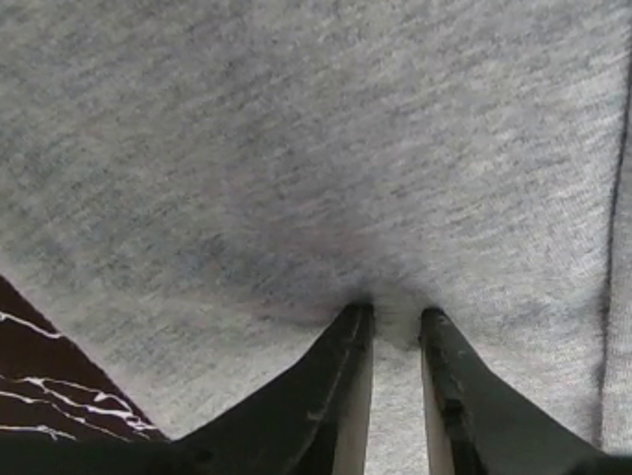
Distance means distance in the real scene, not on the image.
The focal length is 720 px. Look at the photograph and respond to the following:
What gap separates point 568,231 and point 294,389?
0.055 metres

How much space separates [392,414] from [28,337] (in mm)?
85

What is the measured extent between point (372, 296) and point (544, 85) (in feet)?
0.184

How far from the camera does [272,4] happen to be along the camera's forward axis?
0.098 meters

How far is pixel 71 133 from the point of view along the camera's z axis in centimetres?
11.9

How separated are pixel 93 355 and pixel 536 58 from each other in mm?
117

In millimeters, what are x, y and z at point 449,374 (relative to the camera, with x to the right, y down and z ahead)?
(20, 20, 104)

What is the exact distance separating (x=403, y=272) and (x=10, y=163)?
0.228 ft

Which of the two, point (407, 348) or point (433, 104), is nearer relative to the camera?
point (433, 104)

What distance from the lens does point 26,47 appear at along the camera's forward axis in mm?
108

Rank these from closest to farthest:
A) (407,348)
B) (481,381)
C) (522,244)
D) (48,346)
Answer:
1. (481,381)
2. (522,244)
3. (407,348)
4. (48,346)

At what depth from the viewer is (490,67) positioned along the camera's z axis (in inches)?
3.96

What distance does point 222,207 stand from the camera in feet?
0.417

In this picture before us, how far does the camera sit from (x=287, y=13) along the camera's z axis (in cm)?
9.8

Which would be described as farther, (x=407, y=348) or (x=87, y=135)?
(x=407, y=348)

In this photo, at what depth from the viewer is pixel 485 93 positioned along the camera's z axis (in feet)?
0.340

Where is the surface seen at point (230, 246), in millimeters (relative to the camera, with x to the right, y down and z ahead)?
(-15, 2, 134)

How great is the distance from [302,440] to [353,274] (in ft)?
0.190

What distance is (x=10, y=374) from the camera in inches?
7.25

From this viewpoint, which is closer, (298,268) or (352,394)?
(352,394)

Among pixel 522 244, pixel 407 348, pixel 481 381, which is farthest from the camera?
pixel 407 348

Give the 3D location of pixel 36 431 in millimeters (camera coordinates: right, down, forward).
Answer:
(-76, 53, 206)

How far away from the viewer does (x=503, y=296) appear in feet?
0.438
